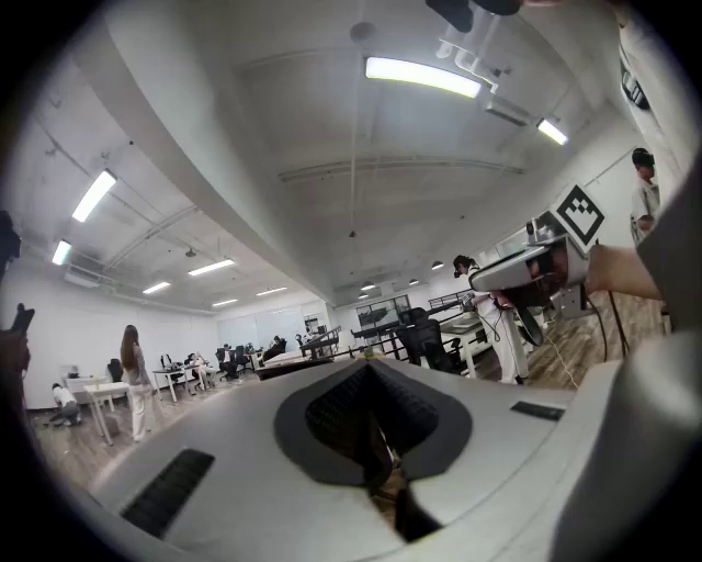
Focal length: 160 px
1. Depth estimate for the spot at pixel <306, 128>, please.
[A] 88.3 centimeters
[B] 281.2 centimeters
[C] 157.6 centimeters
C
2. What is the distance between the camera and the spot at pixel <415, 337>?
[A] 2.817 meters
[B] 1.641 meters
B
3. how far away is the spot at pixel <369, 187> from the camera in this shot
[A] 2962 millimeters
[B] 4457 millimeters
A
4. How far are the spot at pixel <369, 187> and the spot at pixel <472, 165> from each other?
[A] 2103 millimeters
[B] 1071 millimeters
A
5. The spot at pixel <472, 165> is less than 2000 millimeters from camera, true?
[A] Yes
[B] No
B
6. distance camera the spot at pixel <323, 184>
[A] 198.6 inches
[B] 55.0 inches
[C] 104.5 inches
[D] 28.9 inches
C
